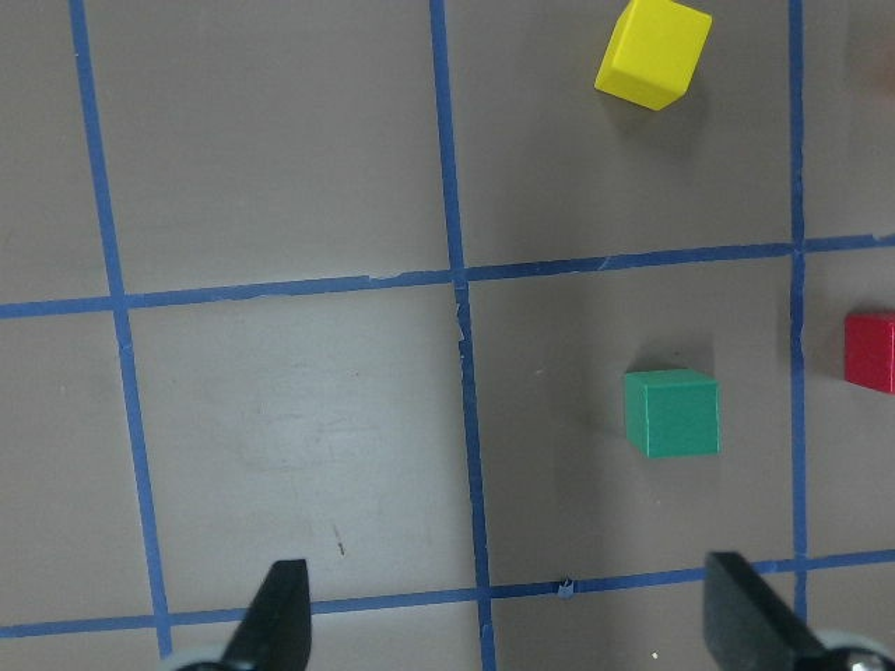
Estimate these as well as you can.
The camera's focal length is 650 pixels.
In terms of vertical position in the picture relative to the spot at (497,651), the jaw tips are further up.
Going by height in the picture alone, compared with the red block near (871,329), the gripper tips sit lower.
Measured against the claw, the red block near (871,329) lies right.
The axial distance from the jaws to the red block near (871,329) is 0.290 metres.
